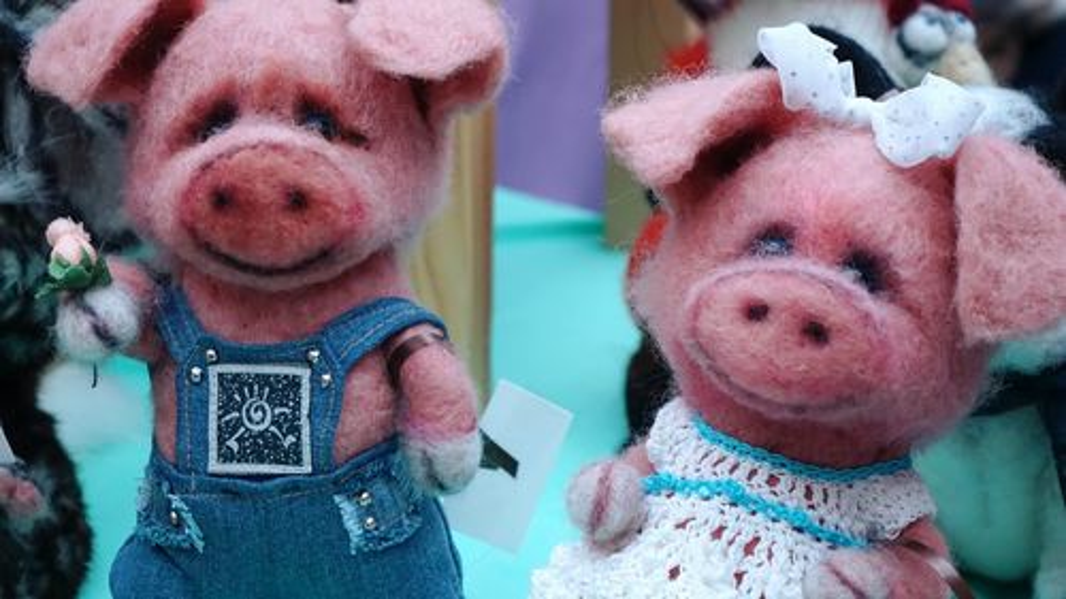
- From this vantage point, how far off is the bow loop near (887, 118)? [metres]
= 0.527
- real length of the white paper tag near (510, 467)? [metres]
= 0.048
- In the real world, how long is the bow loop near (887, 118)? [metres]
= 0.059
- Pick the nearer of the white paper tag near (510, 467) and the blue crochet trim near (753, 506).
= blue crochet trim
